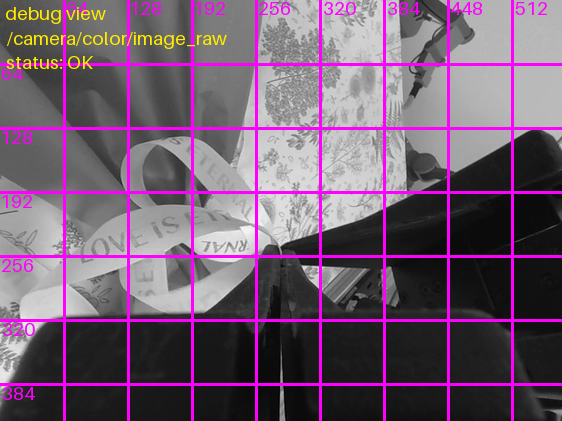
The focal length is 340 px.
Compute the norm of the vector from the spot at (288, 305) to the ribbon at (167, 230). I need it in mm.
94
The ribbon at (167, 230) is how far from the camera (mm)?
159
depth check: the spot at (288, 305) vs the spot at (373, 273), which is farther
spot at (373, 273)
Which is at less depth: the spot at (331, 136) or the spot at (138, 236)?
spot at (138, 236)
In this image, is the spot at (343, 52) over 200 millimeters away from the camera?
Yes.
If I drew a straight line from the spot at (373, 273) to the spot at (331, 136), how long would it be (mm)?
255
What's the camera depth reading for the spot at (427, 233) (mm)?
153
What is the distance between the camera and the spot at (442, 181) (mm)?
148
